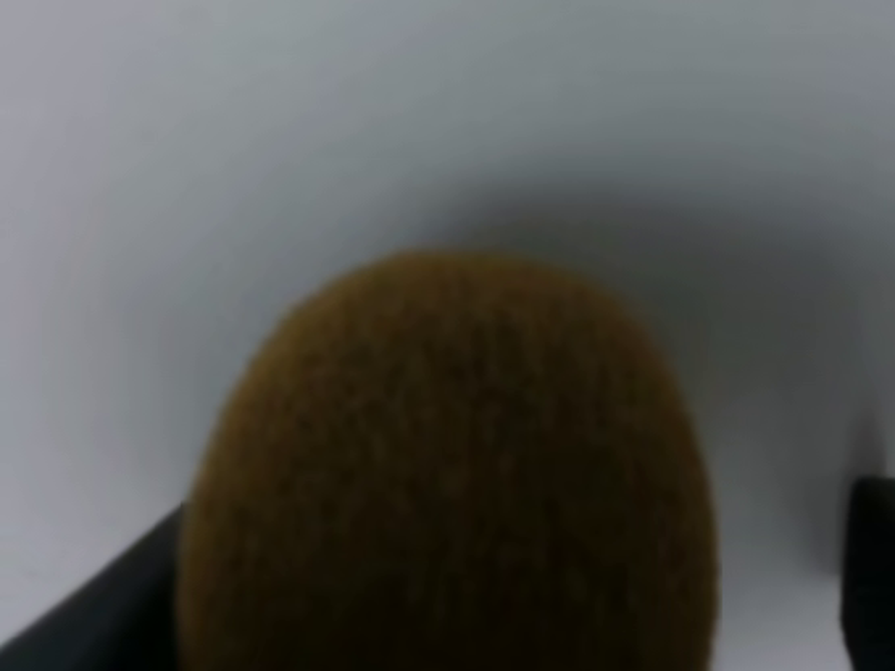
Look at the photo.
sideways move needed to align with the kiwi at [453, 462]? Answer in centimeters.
left: 1.0cm
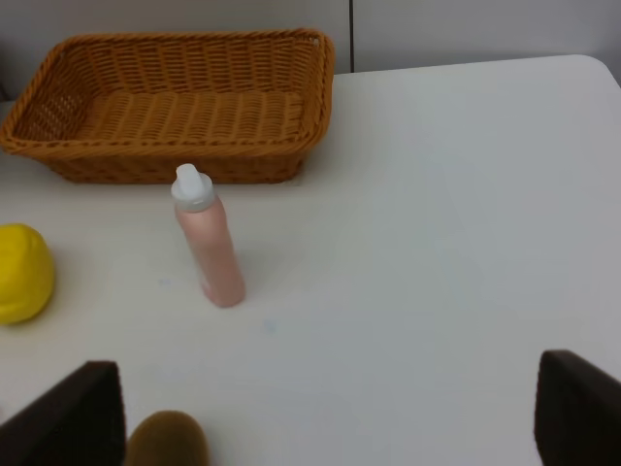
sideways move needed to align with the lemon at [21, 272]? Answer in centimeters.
left: 21.6cm
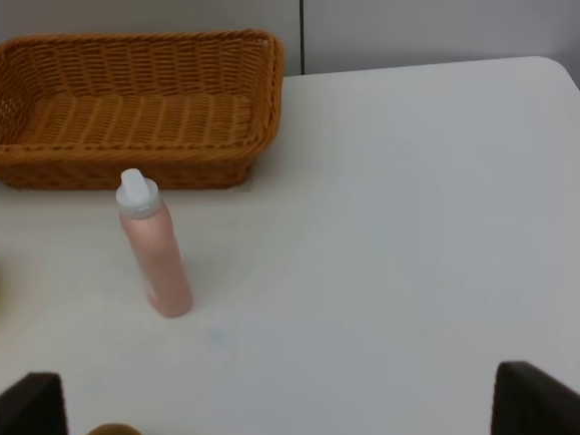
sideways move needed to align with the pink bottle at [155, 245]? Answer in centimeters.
left: 7.2cm
